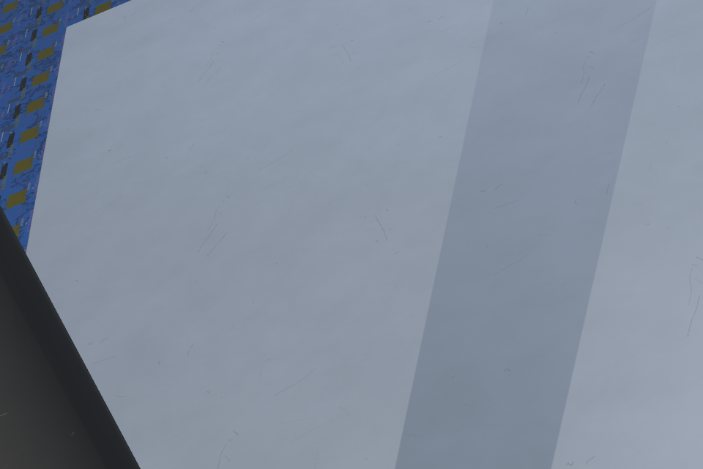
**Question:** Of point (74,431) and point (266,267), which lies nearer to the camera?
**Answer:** point (74,431)

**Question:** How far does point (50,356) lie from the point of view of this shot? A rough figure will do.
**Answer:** 19 inches

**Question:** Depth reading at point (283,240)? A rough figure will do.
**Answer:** 47 inches

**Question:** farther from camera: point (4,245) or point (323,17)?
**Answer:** point (323,17)

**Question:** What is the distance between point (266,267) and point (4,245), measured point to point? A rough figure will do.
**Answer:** 28 inches

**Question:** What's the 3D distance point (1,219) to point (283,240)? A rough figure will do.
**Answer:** 29 inches

